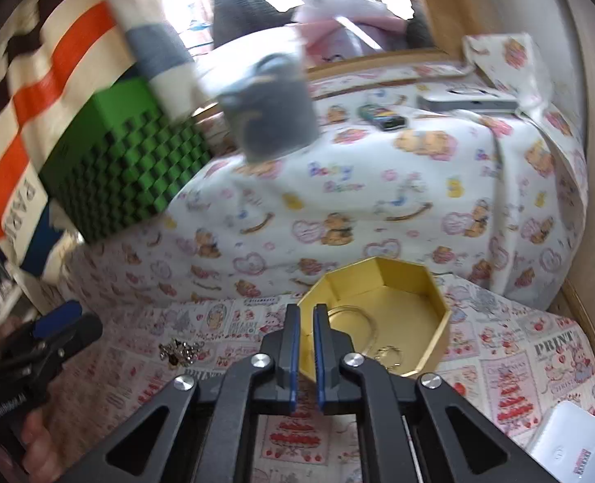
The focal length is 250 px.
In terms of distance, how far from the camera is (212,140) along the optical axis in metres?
0.287

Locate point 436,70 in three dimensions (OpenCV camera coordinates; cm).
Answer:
(15.1, -19.1, 19.8)

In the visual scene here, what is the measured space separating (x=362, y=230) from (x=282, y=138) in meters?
0.102

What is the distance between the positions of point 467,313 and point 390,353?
8.6cm

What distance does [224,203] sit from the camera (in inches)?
8.34

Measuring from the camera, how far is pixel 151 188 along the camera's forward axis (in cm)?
19.4

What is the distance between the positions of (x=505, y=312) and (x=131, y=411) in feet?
1.350

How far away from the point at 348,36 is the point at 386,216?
0.272m

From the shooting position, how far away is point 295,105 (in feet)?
0.583

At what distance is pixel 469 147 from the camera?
143 mm

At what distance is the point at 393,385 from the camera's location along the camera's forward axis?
63 millimetres

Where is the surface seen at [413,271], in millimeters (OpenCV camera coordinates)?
(96, 25, 191)

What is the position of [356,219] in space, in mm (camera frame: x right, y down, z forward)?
(48, -18, 202)

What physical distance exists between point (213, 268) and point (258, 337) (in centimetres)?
9.0

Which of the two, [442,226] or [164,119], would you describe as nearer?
[442,226]

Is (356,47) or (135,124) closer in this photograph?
(135,124)

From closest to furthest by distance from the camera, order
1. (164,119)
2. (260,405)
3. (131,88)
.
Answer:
(260,405) < (131,88) < (164,119)

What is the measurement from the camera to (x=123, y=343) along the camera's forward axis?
28.1cm

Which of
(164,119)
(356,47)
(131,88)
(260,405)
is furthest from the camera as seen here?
(356,47)

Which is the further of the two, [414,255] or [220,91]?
[414,255]

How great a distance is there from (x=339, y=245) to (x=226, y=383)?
174mm

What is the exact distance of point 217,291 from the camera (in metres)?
0.297

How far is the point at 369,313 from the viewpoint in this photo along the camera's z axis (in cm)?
21.1
